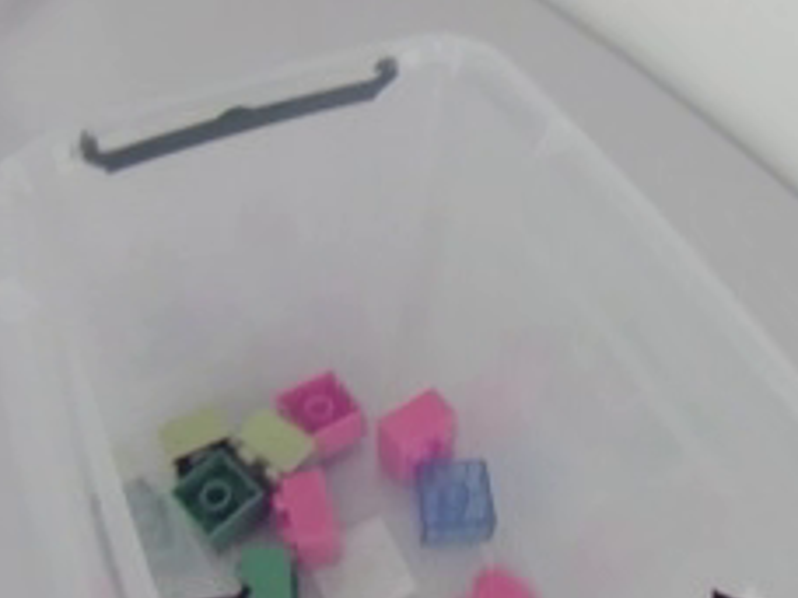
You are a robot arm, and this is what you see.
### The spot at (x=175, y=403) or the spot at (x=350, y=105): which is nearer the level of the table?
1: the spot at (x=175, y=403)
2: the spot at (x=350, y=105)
1

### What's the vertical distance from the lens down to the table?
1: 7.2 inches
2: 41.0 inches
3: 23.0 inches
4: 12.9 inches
4

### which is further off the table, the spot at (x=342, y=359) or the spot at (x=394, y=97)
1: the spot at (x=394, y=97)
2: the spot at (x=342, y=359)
1

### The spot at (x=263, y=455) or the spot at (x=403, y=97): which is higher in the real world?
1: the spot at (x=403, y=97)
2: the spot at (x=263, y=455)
1

